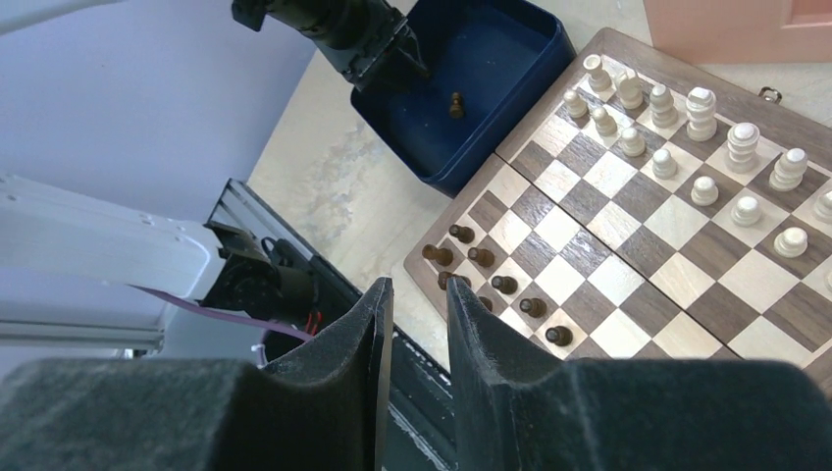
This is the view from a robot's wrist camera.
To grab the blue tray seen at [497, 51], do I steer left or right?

right

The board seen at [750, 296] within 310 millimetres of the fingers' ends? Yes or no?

yes

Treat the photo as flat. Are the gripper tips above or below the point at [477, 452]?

above

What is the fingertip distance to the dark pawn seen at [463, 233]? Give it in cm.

23.5 centimetres

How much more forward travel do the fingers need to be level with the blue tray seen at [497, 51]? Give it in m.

0.360 metres

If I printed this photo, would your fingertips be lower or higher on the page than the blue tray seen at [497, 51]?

lower

